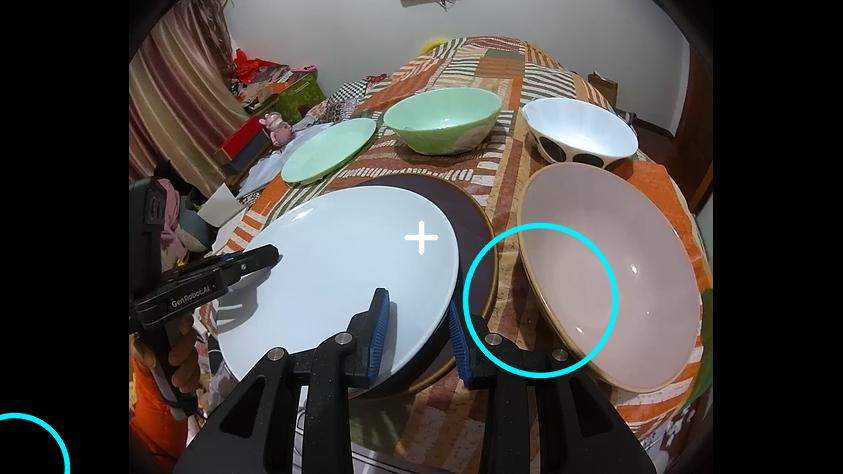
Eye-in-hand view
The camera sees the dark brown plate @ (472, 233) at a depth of 14.3 cm.
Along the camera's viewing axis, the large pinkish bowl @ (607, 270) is 11.9 cm out.
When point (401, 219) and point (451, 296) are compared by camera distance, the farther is point (401, 219).
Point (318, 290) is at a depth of 14.3 cm.
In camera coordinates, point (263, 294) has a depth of 14.7 cm.
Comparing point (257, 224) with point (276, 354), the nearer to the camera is point (276, 354).
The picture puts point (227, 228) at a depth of 61.1 cm.
